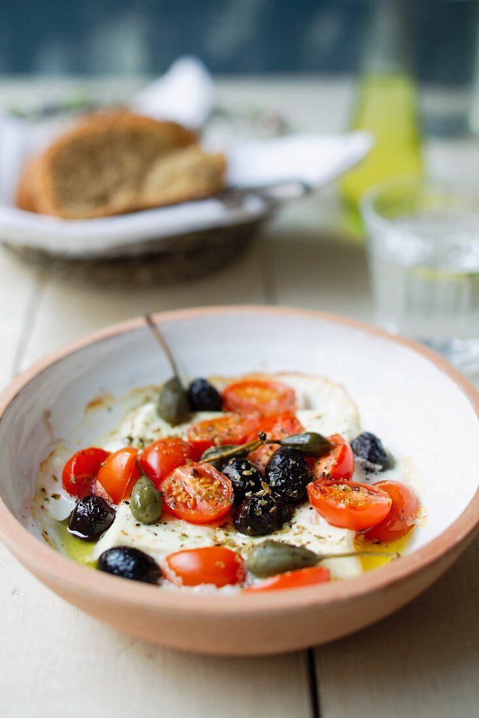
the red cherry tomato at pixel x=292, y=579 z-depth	451 mm
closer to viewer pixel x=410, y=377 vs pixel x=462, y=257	pixel x=410, y=377
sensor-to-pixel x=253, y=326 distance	575 mm
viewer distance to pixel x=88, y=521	489 mm
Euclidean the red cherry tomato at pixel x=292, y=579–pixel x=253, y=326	160 mm
